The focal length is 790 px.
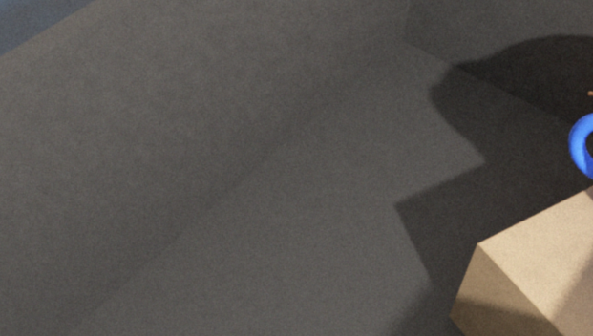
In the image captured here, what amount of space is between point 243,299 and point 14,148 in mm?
211

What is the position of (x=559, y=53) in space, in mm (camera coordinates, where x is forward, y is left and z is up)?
(652, -213, 92)

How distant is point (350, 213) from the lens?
1.967 feet

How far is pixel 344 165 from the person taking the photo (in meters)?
0.633

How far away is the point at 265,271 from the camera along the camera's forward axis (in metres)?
0.558

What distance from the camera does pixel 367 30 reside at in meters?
0.667

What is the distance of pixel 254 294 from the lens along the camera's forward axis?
1.785ft

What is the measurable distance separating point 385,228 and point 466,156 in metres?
0.107

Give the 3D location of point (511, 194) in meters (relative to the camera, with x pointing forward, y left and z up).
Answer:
(0.624, -0.168, -0.021)

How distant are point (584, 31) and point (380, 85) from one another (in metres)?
0.172

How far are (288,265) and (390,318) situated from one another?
80mm

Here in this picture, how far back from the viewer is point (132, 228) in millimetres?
513

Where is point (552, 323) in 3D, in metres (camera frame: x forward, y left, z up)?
(0.448, -0.143, -0.087)

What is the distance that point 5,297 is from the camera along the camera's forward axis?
43.7 cm

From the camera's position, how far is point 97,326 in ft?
1.700

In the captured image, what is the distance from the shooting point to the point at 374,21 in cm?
67.2
